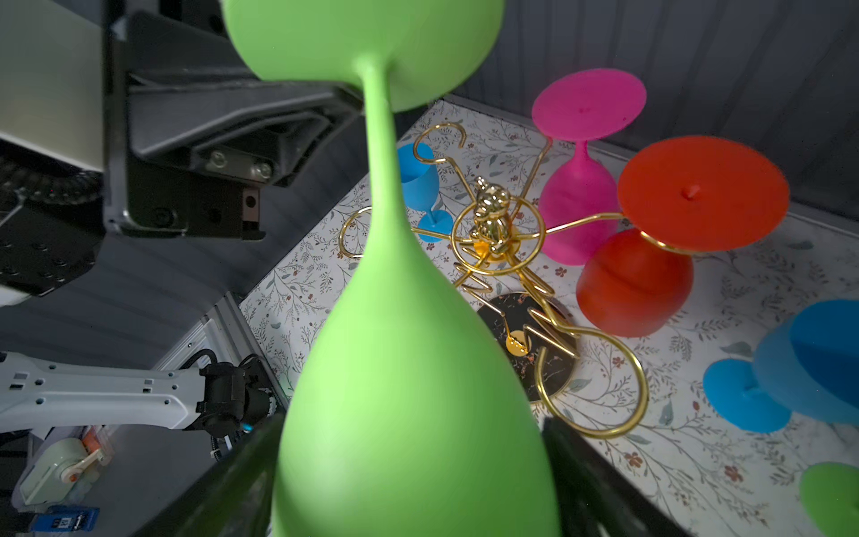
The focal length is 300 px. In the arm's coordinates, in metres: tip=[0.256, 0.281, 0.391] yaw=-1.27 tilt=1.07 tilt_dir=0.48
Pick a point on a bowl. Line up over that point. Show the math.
Bowl: at (409, 372)
Where the gripper would land: (410, 433)
Offset right in the picture ≈ 0.013 m
Offset up in the picture ≈ 0.007 m
Picture right, in the arm's axes = (cos(yaw), sin(yaw)) = (cos(-1.27), sin(-1.27)) = (0.296, -0.955)
Picture up, in the arm's axes = (-sin(yaw), cos(yaw)) = (0.955, 0.296)
Move = offset right × picture right + offset up × picture up = 0.013 × (0.296, -0.955) + 0.007 × (0.955, 0.296) = (0.011, -0.010) m
Target = tip + move = (0.256, 0.281) + (0.011, -0.010) = (0.267, 0.271) m
Length of the move = √(0.011² + (-0.010)²) = 0.015 m
Lined up before moving (within 0.02 m)? 0.015 < 0.02, so yes
